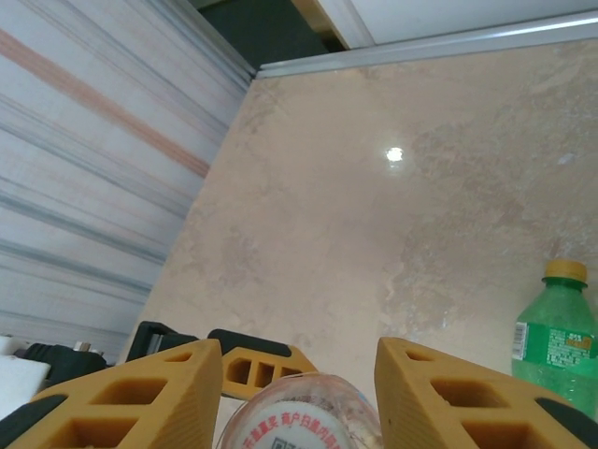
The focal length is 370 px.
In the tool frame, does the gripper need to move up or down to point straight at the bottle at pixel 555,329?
down
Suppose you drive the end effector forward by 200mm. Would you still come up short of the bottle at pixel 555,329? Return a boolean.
false
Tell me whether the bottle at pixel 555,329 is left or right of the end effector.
right
